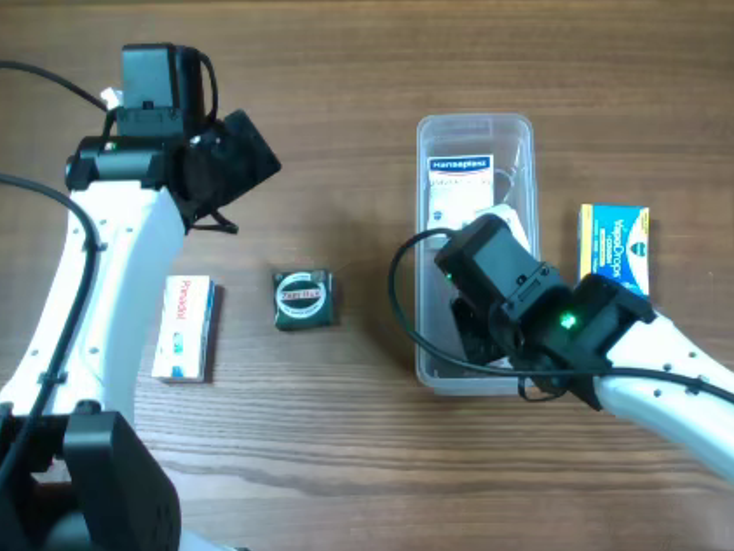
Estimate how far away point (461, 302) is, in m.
0.694
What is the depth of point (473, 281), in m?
0.589
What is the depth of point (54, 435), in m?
0.443
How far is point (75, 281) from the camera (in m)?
0.481
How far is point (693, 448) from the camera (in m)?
0.495
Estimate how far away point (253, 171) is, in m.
0.735
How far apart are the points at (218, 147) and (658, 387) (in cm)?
46.2
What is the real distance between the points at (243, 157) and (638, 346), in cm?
41.9
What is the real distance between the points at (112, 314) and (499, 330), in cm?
29.7
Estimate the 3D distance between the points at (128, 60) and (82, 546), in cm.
35.5
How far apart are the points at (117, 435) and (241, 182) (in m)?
0.368
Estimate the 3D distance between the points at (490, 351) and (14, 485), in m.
0.381
